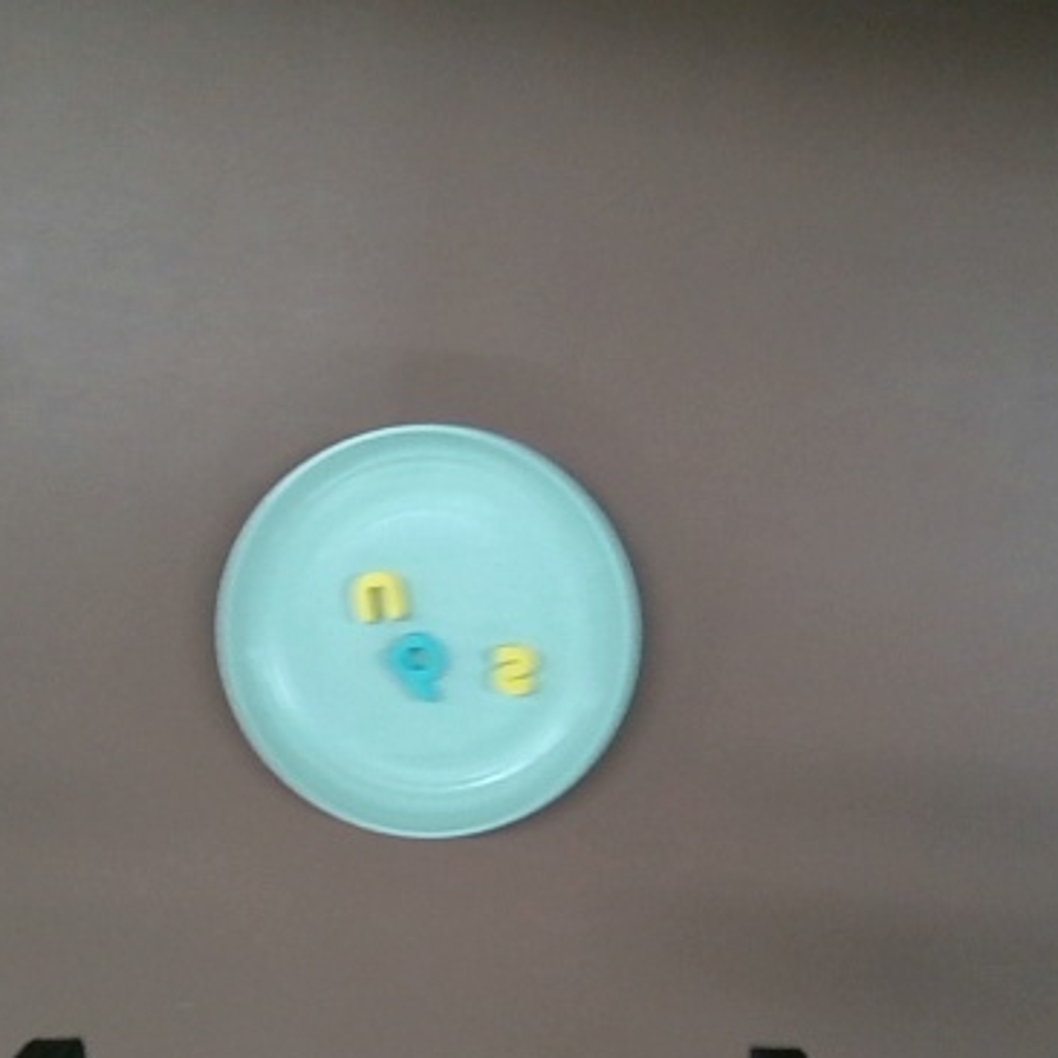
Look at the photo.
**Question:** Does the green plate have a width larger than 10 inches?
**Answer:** nope

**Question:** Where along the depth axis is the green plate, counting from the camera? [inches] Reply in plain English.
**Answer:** 21.7 inches, roughly.

